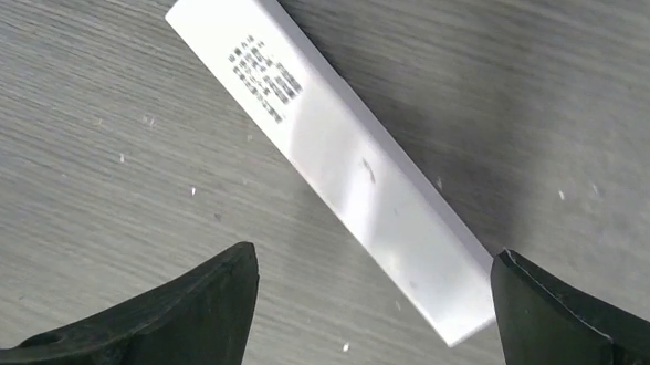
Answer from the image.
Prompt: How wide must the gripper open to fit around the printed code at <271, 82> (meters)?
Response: 0.014

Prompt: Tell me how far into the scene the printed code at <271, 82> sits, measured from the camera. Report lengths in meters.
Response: 0.157

